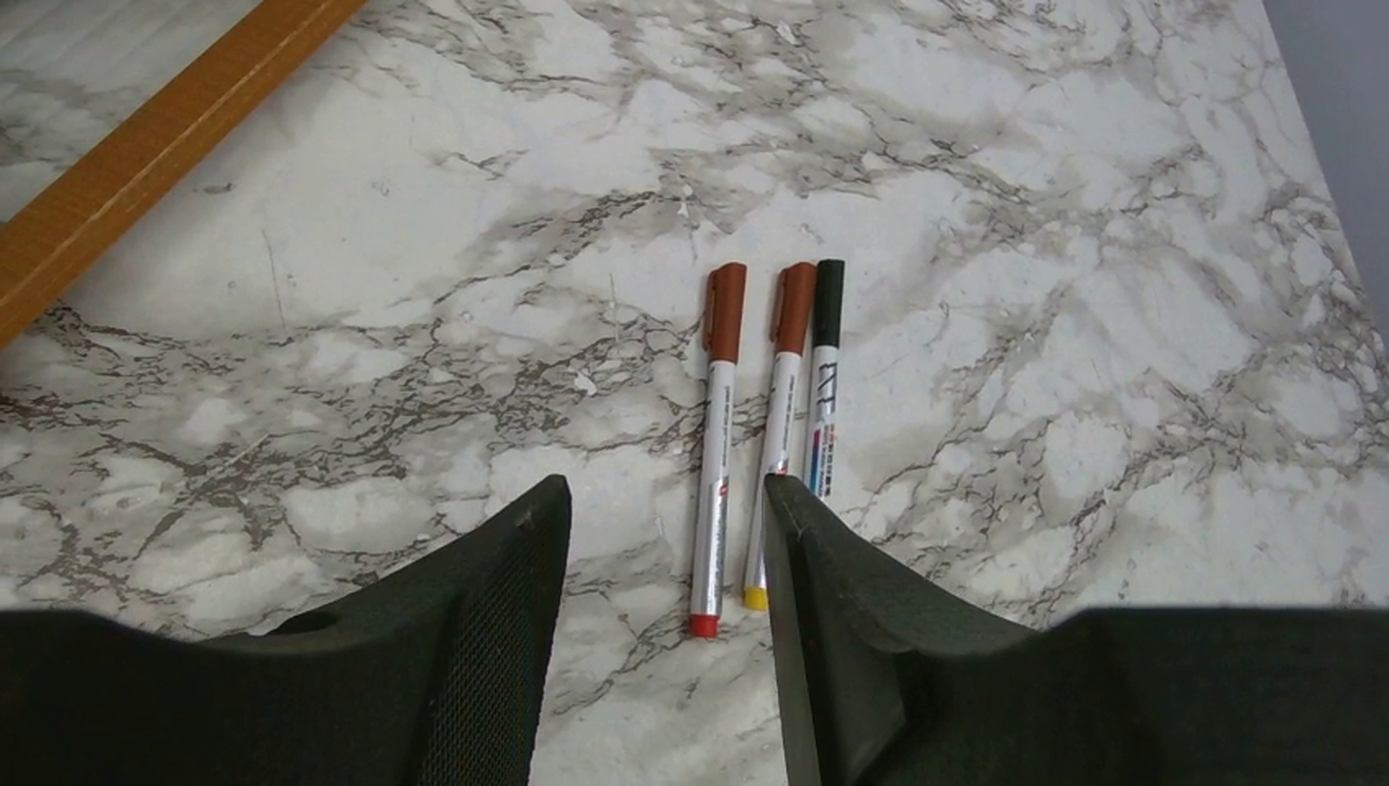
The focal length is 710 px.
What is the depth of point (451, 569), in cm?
9.3
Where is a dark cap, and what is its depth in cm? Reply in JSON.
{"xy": [831, 266], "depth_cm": 30.1}
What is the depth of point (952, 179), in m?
0.364
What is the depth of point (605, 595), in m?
0.240
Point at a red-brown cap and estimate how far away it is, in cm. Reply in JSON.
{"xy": [731, 277], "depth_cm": 27.7}
